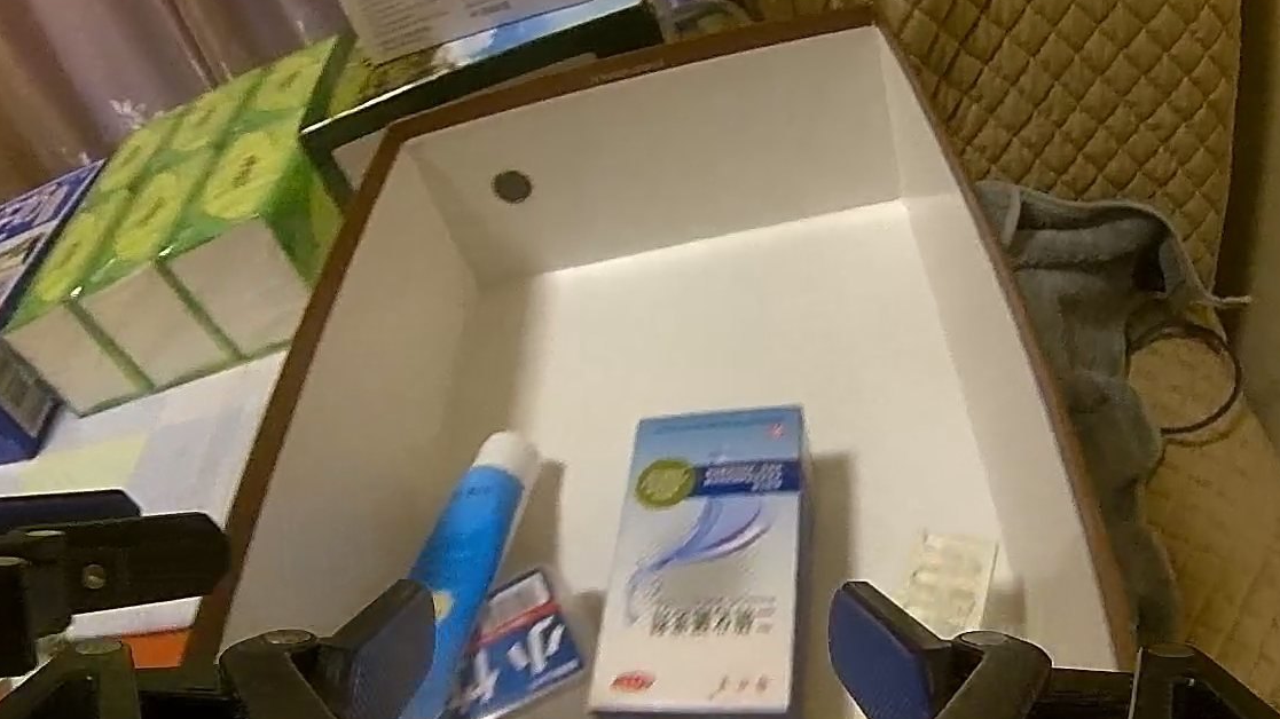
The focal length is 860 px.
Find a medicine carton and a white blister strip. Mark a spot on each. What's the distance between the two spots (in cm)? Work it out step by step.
Medicine carton: at (712, 550), depth ~ 28.5 cm
White blister strip: at (951, 568), depth ~ 24.7 cm
Gap in the image plane ~ 7.1 cm
Depth gap = 28.5 - 24.7 = 3.8 cm
Total distance = sqrt(gap in the image plane**2 + depth gap**2) = sqrt(7.1**2 + 3.8**2) = 8.1 cm
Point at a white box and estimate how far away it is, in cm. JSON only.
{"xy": [361, 332], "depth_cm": 34.9}
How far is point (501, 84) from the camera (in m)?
0.420
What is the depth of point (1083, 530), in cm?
17.8
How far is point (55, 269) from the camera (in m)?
0.510
